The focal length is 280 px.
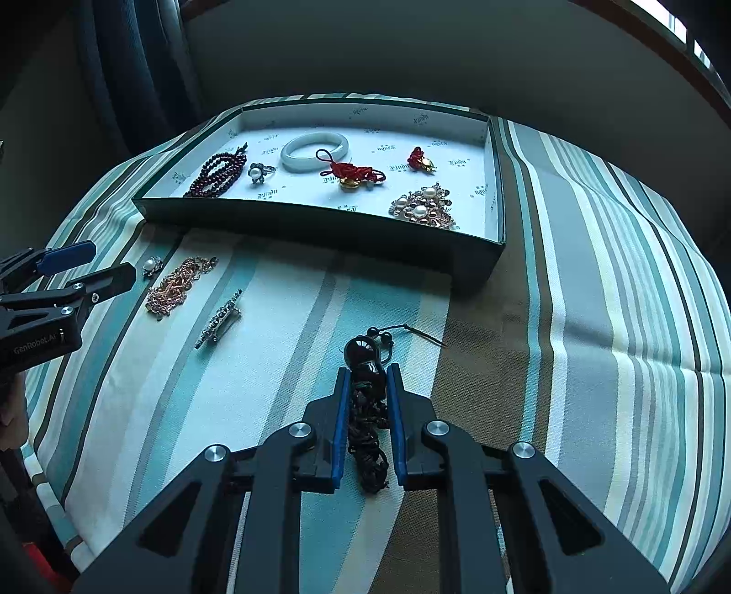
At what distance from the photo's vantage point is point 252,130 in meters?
0.31

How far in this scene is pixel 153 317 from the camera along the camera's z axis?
159 mm

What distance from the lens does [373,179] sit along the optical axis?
0.21 m

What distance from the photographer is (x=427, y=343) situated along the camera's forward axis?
14.4 cm

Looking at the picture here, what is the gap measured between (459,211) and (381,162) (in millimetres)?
93

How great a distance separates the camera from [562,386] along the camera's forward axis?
0.12 metres

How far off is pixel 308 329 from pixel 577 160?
1.491 feet

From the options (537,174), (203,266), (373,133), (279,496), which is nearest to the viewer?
(279,496)

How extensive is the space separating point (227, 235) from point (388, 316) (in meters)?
0.14

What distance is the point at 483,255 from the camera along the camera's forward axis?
0.14 m

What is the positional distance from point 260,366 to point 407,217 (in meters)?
0.13

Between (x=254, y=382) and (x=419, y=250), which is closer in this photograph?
(x=254, y=382)

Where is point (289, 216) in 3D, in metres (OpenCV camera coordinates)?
(-0.050, -0.056, 0.164)

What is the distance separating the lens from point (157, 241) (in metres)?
0.20

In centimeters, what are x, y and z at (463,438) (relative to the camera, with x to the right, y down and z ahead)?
(2.7, 3.8, 7.0)

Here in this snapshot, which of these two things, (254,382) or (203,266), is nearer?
(254,382)

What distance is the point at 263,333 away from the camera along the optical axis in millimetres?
152

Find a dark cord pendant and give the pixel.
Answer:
(366, 365)

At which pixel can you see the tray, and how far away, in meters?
(320, 229), 0.167 meters
